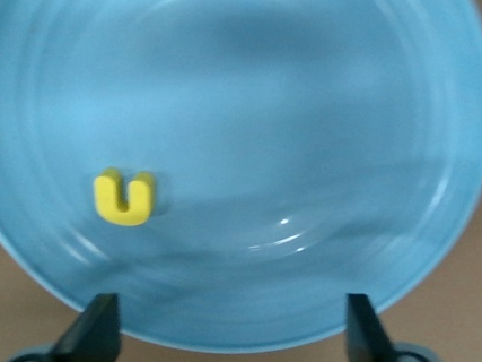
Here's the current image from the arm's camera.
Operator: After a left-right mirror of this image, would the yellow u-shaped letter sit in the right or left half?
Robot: right
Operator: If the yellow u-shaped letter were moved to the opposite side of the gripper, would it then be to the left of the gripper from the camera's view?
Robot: no
